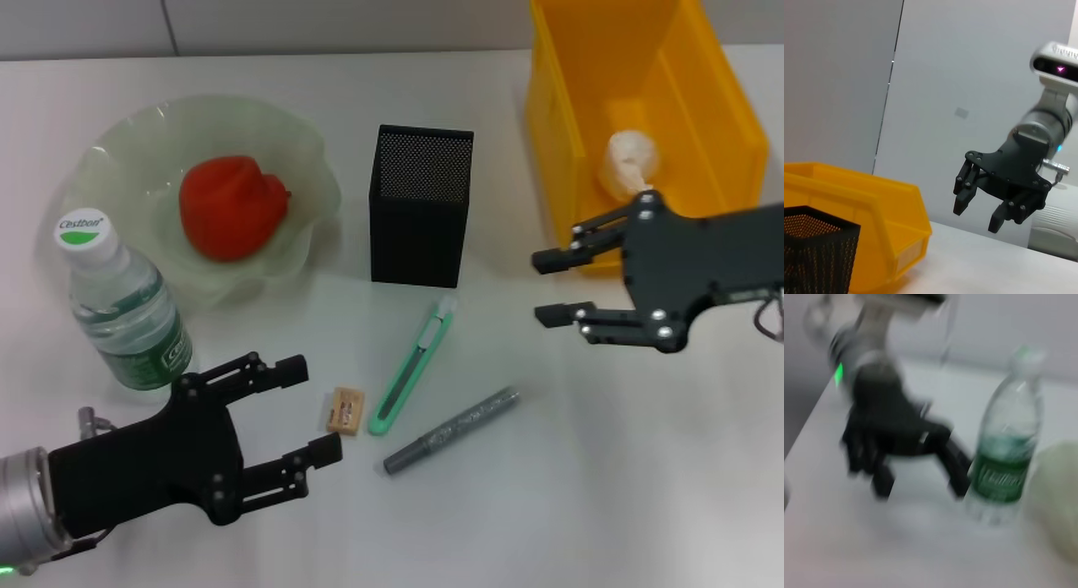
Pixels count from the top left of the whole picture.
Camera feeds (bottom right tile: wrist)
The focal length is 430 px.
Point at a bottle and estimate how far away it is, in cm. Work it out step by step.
Pixel: (1005, 455)
Edges: (986, 523), (1030, 350)
Apparent size = sqrt((1030 - 986)^2 + (523 - 350)^2) = 179 px
True size ≈ 18.4 cm
Distance = focal length * true size / apparent size = 430 * 18.4 / 179 = 44.2 cm
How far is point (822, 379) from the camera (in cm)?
87.7
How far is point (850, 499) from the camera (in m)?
0.452
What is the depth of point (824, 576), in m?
0.359
